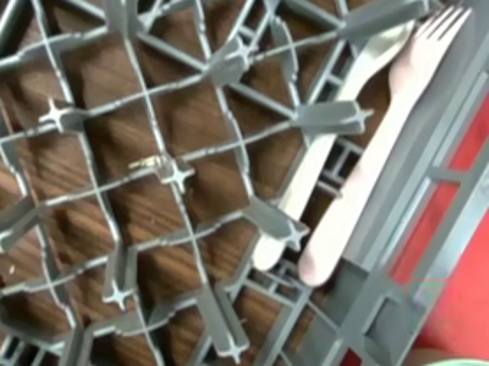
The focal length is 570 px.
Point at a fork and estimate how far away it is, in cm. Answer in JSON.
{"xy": [416, 65], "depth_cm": 28.1}
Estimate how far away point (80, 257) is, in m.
0.312
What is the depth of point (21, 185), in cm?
29.6
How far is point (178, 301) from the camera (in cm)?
31.1
